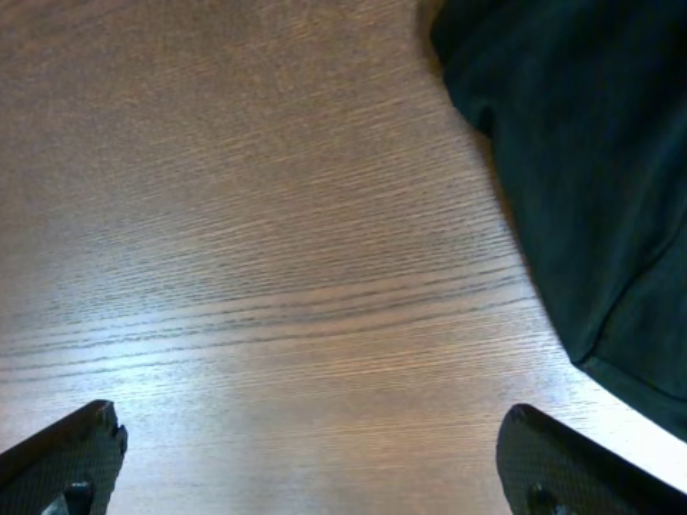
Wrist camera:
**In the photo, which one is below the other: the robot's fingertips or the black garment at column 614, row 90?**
the robot's fingertips

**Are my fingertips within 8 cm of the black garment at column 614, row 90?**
nope

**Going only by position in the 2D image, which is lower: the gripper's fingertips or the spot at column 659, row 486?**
the spot at column 659, row 486

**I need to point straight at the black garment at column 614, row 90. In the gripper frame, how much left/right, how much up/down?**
right 10.1 cm; up 5.8 cm

